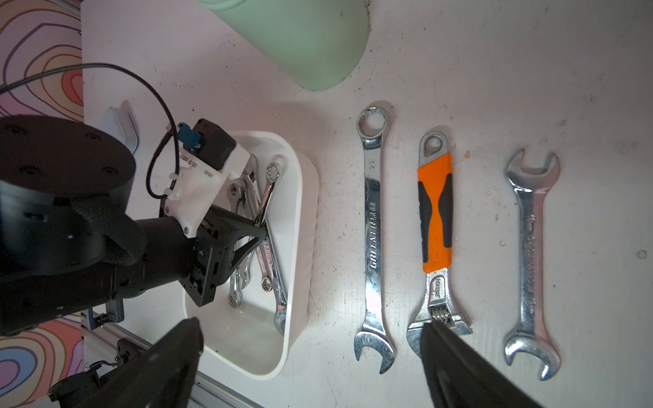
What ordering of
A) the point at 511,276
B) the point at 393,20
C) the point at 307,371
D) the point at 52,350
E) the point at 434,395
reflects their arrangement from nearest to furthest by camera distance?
the point at 434,395 → the point at 511,276 → the point at 393,20 → the point at 307,371 → the point at 52,350

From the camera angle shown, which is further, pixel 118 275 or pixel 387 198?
pixel 387 198

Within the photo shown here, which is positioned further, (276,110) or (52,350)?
(52,350)

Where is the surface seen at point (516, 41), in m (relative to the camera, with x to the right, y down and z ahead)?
(0.168, -0.127, 0.192)

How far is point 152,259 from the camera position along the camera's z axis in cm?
18.9

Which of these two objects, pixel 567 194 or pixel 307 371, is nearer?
pixel 567 194

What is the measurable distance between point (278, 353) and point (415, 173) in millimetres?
240

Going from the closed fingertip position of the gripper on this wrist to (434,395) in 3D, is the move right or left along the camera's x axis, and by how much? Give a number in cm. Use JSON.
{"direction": "right", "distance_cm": 4.4}

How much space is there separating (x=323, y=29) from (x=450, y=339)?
0.212 m

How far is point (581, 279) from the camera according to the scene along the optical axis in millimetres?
178

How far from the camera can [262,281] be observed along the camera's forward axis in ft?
1.038

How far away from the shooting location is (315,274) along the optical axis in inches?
11.14

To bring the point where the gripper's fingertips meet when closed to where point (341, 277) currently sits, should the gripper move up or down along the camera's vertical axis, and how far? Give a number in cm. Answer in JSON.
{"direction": "down", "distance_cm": 3.0}

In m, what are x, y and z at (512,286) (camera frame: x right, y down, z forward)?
(0.169, 0.067, 0.198)

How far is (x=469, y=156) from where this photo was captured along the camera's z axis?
0.209 m

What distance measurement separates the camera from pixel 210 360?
1.226ft

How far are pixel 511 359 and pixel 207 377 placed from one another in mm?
419

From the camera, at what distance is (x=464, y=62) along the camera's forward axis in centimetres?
20.8

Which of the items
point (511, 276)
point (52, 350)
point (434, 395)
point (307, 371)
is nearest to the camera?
point (434, 395)

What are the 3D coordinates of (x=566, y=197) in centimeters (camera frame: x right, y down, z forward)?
(19.8, -0.4, 18.1)

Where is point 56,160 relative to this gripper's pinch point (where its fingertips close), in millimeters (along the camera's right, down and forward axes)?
(-136, -72, 23)

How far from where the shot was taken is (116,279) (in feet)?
0.562

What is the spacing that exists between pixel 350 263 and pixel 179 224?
18.0cm

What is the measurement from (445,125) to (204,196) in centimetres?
23.2

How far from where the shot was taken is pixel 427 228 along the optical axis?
216 mm

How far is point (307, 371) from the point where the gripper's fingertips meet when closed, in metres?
0.246

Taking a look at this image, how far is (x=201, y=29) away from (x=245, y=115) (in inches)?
6.61
